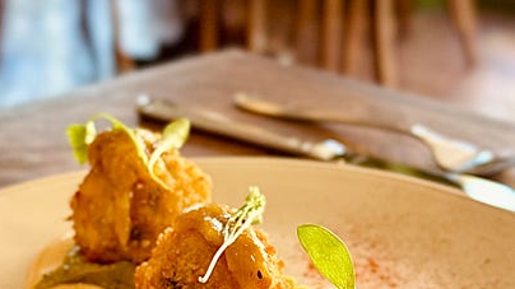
What depth would a depth sensor at the camera report for the spot at pixel [304, 200] (centimeters)? No need to be exact. Return JSON. Answer: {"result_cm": 52}
Report the depth value at the knife handle at [236, 130]. Answer in centimeters. No need to be exact. Return JSON. Answer: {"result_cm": 58}
Depth to the spot at pixel [13, 153], please. Answer in centimeters. No need to be exact. Return JSON. Answer: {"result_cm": 58}
Say the depth of the spot at pixel [297, 171]. Answer in centimeters. No need to be exact. Return JSON. Answer: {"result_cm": 53}
Let me know the depth of the spot at pixel [425, 273]. Answer in centimeters. No need to be exact. Return JSON. Answer: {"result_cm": 49}
